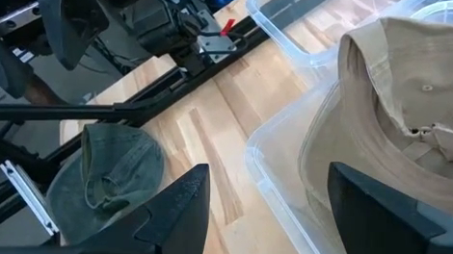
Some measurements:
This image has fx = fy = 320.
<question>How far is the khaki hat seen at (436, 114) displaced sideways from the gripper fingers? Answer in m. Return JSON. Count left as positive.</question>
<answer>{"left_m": -0.17}</answer>
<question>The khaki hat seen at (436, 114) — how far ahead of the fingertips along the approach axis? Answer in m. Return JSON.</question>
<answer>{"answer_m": 0.18}</answer>
